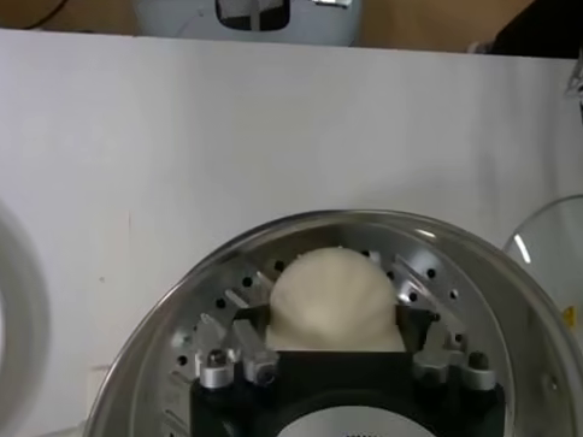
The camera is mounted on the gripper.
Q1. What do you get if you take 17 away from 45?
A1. 28

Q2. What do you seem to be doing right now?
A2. Picking up or placing a bun

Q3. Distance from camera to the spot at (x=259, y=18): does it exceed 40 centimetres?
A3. Yes

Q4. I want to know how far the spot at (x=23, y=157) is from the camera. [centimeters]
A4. 39.2 centimetres

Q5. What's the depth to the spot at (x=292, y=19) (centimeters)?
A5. 93.6 centimetres

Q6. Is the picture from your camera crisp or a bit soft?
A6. It's a bit soft and grainy, with fine details slightly blurred.

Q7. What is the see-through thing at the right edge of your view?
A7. It looks like a round, clear glass lid or dish, only partly in view.

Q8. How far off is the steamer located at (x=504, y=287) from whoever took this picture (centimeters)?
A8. 24.9 centimetres

